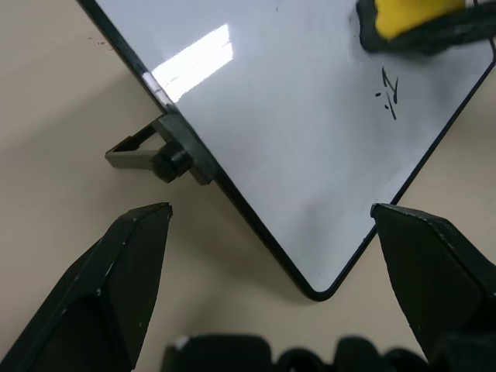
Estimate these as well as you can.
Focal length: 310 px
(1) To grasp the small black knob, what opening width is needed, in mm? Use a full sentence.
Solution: A grasp on the small black knob requires a jaw opening of about 12 millimetres.
